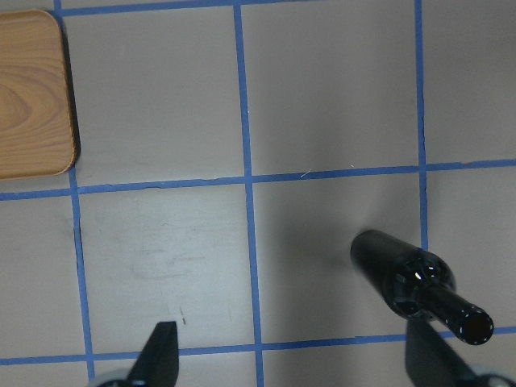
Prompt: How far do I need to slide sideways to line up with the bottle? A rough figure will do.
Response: 132 mm to the right.

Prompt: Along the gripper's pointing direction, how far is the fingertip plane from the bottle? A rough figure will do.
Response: Approximately 184 mm.

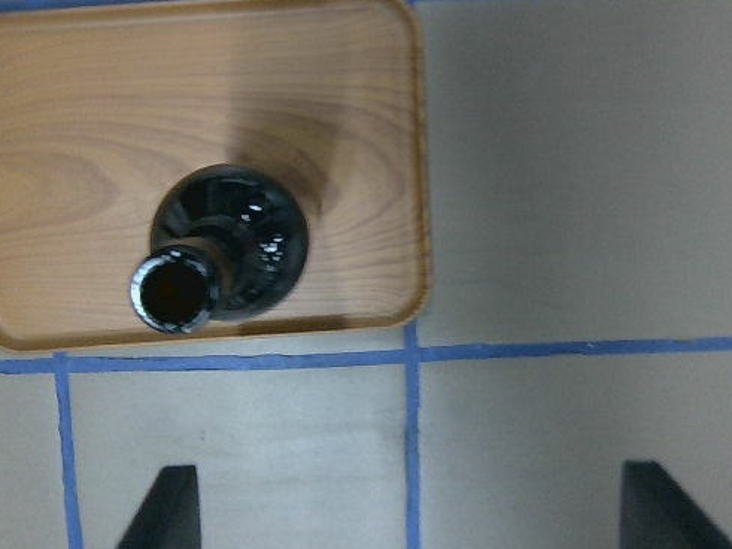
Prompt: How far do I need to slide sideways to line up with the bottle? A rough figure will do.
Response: 73 mm to the left.

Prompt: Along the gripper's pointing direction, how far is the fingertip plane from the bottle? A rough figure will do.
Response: Approximately 189 mm.

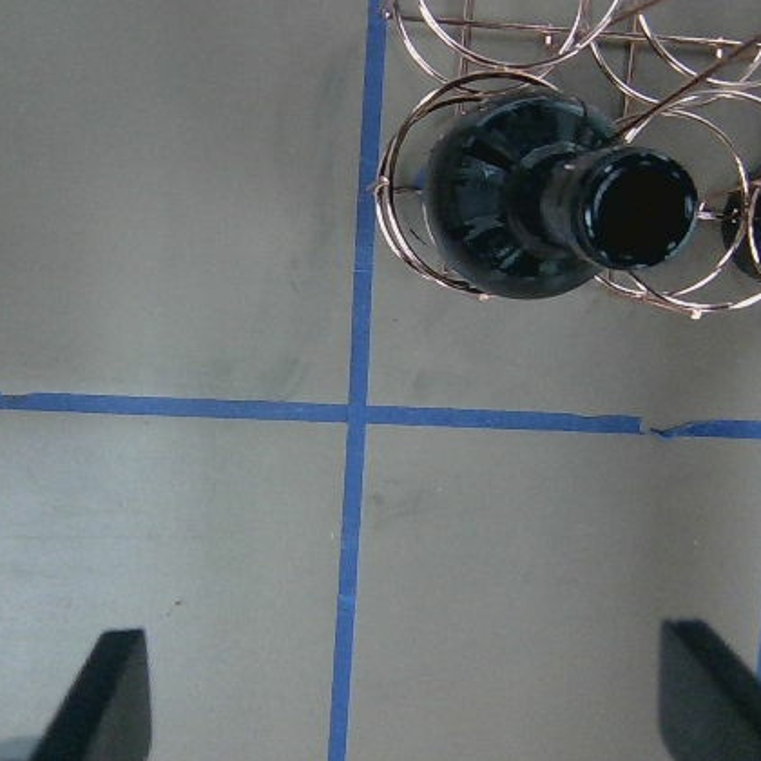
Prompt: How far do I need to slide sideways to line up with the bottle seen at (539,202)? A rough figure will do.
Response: 43 mm to the right.

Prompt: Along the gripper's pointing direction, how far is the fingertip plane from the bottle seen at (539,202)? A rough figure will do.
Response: Approximately 73 mm.

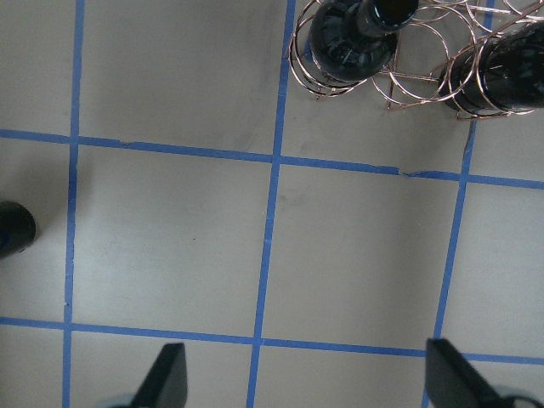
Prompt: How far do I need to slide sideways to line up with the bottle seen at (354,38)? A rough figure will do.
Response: 44 mm to the right.

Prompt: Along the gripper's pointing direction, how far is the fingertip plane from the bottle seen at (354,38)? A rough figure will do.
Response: Approximately 133 mm.

